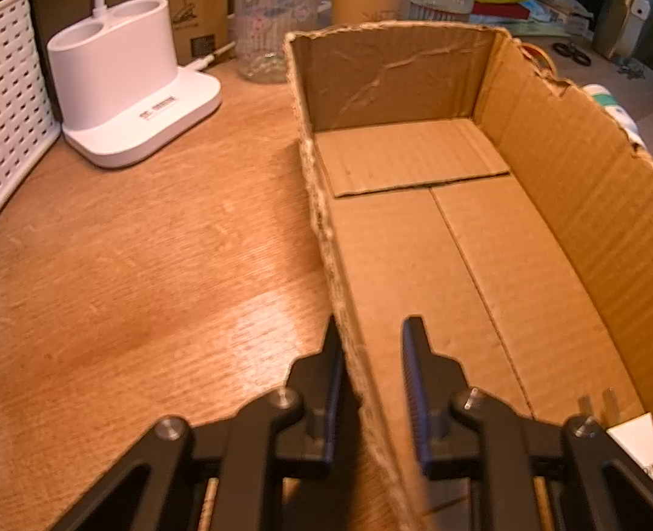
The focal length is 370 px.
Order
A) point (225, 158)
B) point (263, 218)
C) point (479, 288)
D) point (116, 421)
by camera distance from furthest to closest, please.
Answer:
point (225, 158) → point (263, 218) → point (479, 288) → point (116, 421)

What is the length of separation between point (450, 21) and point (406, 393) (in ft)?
0.97

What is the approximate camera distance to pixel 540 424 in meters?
0.07

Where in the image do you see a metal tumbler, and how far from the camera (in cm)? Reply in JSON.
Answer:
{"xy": [626, 11], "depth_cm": 29.3}

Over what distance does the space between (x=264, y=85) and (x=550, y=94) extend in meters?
0.19

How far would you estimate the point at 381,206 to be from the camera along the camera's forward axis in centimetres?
17.6

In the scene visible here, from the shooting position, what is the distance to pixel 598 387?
0.12m

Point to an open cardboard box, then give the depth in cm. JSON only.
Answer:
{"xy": [495, 233], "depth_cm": 16.7}

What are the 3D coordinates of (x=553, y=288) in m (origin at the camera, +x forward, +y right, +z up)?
(0.147, 0.103, -0.012)

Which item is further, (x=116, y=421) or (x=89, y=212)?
(x=89, y=212)

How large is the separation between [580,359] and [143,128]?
0.26 meters

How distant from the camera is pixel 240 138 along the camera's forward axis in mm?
208

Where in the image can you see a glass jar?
(271, 14)

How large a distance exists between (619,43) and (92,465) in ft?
2.21

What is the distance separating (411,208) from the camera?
0.575 ft

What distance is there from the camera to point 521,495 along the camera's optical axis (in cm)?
4.9

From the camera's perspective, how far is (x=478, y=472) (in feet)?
0.21

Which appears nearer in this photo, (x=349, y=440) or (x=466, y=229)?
(x=349, y=440)

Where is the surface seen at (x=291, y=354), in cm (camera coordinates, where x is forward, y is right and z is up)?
(13.4, -1.3, -3.3)

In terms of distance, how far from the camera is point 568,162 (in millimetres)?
144
